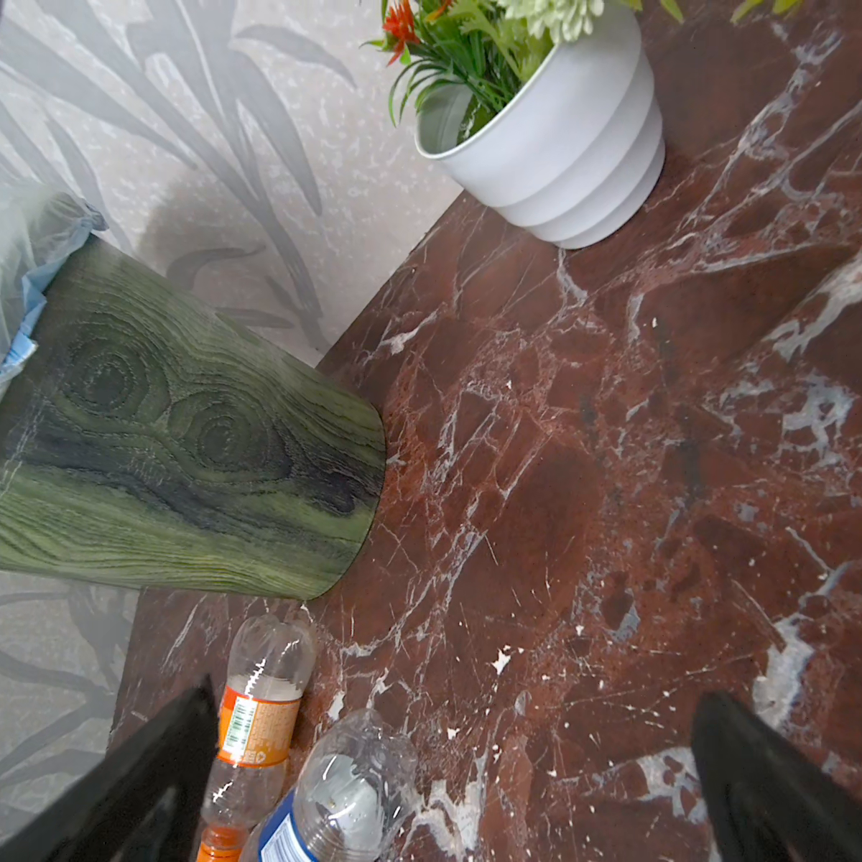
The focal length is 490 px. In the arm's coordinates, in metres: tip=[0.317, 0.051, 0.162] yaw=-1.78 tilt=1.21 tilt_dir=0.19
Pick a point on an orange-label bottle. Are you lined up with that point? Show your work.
Orange-label bottle: pixel (257, 723)
Where the gripper would land, going straight down: (730, 734)
Error right in the image ≈ -0.296 m
Error up in the image ≈ 0.017 m
Image right, in the arm's axes = (cos(yaw), sin(yaw)) = (cos(-1.78), sin(-1.78)) = (-0.208, -0.978)
Image up, in the arm's axes = (-sin(yaw), cos(yaw)) = (0.978, -0.208)
Move = error right × image right + error up × image up = -0.296 × (-0.208, -0.978) + 0.017 × (0.978, -0.208) = (0.078, 0.286) m
New position = tip + move = (0.317, 0.051) + (0.078, 0.286) = (0.395, 0.337) m
Length of the move = √(0.078² + 0.286²) = 0.296 m
Lined up (within 0.02 m)? 0.296 ≥ 0.02, so no
